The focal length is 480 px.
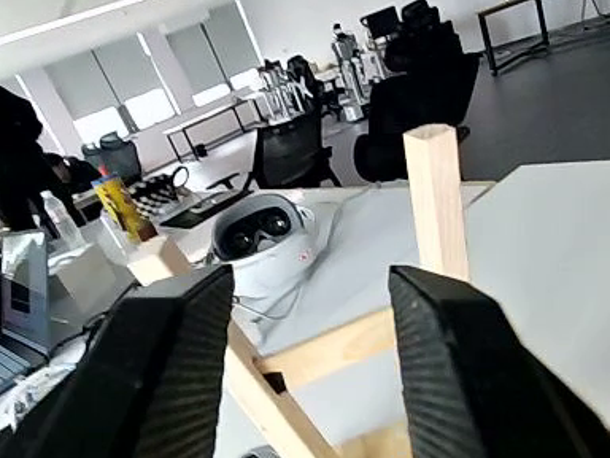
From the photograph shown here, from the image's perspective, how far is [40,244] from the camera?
905 millimetres

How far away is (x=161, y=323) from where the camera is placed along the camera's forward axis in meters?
0.069

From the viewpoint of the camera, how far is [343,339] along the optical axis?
0.917 ft

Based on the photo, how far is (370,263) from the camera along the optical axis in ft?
2.246

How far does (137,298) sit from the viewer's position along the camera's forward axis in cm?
7.6

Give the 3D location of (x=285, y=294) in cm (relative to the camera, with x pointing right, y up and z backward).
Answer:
(-2.9, -9.8, -70.0)

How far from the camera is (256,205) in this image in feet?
2.979

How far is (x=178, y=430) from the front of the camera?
0.221 feet

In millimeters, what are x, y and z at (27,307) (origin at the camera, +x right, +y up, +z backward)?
(-552, -157, -952)

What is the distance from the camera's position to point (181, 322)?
0.230 feet

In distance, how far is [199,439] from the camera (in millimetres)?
75

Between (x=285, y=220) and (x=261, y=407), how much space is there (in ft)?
2.114

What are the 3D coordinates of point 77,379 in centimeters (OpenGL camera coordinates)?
(-3.0, -2.0, -6.3)
